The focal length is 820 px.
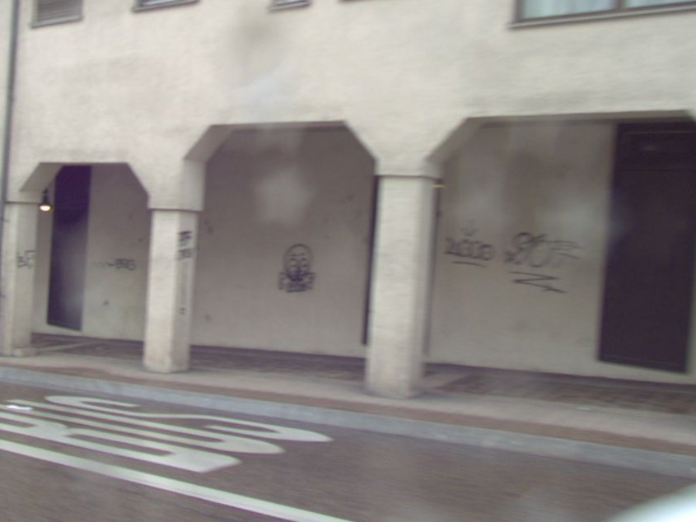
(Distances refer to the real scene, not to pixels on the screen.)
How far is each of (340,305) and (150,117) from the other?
13.9 feet

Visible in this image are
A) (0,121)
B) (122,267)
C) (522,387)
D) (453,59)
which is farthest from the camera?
(122,267)

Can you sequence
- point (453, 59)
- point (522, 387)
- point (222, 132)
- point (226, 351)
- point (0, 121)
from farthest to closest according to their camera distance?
point (226, 351) → point (0, 121) → point (522, 387) → point (222, 132) → point (453, 59)

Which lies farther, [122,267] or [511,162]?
[122,267]

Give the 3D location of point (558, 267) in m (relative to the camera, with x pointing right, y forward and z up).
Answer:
(2.71, 11.74, -0.07)

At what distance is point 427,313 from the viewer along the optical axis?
9.73 m

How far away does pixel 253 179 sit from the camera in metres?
14.0

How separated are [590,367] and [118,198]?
8.83 metres

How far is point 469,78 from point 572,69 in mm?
1015

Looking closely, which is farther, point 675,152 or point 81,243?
point 81,243

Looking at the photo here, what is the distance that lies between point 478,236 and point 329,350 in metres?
2.91

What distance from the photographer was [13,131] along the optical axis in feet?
41.3

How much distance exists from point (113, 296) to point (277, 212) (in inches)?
159

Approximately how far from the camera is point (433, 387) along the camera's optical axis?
10.1 m

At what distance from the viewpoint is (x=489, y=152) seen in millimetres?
12119

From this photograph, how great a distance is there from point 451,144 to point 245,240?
5.52m

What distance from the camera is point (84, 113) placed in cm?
1183

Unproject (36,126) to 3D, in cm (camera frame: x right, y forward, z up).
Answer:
(-489, 1235, 209)

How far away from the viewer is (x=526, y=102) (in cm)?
883

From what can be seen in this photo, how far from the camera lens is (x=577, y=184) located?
11.6 metres

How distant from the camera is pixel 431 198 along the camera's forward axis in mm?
9600

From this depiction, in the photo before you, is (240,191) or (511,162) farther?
(240,191)

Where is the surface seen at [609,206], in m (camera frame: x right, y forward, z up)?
(3.25, 11.43, 0.69)
